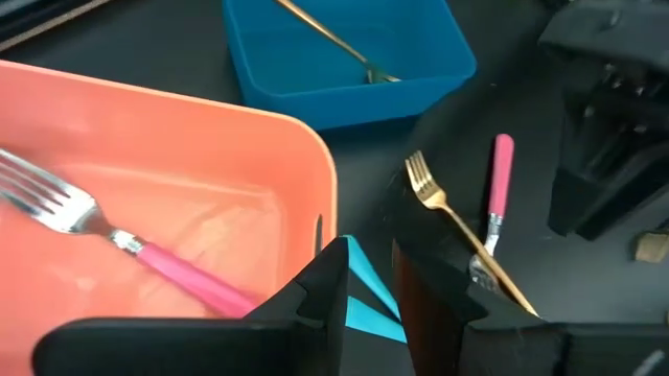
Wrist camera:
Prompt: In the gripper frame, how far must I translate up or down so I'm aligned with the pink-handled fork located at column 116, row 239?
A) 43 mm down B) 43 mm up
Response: A

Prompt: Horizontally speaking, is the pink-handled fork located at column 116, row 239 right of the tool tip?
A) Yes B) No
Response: B

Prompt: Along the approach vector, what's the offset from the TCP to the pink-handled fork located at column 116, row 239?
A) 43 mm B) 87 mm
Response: B

